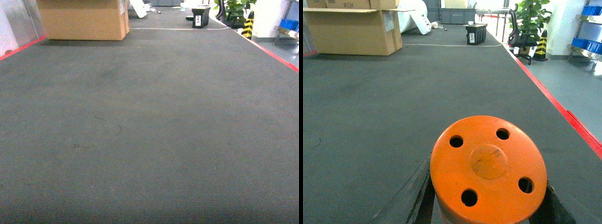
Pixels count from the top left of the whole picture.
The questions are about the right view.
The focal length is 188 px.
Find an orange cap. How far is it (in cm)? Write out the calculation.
Position in the image: (488, 168)
Edge pixels: (430, 169), (545, 169)
Apparent span = 545 − 430 = 115 px
True span ≈ 4.5 cm
Depth = focal length × true span ÷ apparent span = 188 × 4.5 ÷ 115 = 7.4 cm
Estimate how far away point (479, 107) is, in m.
0.592
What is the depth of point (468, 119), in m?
0.081
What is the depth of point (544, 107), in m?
0.601
